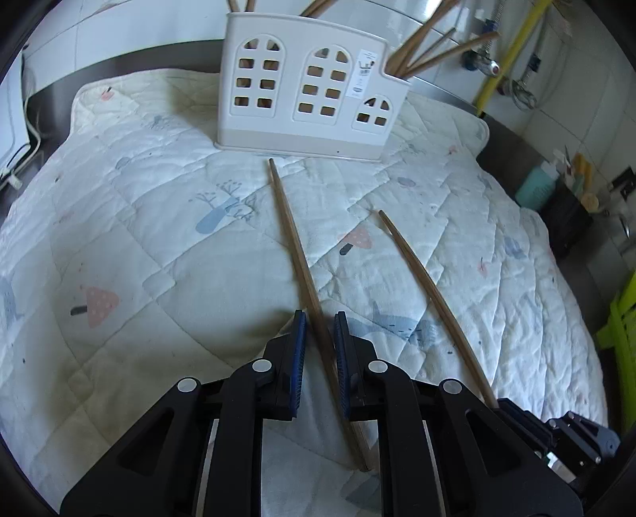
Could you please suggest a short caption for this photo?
Robot gripper over wooden chopsticks
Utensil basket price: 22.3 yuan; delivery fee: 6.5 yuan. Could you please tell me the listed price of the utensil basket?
22.3 yuan
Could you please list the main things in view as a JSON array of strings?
["black gripper", "loose wooden sticks", "white basket with wooden sticks in it", "white quilted cloth", "bottle with blue-green liquid", "bright green plastic item", "yellow pole", "white wall tiles"]
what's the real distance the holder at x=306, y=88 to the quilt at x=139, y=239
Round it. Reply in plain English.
Measured in 3D, the distance from the holder at x=306, y=88 to the quilt at x=139, y=239 is 7 inches.
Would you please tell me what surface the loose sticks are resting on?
They are resting on a white quilted cloth with a faint printed pattern.
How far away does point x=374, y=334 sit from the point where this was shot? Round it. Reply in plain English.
The distance between the lens and point x=374, y=334 is 5 inches.
